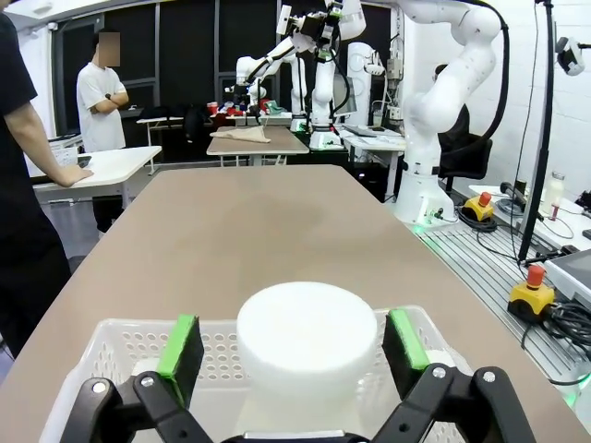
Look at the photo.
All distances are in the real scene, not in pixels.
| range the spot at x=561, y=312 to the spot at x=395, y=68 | 4.709 m. |
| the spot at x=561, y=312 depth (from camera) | 0.516 m. |
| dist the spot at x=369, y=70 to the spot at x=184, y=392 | 3.093 m. |
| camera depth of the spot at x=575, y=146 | 1.815 m. |
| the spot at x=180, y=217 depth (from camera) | 0.667 m. |
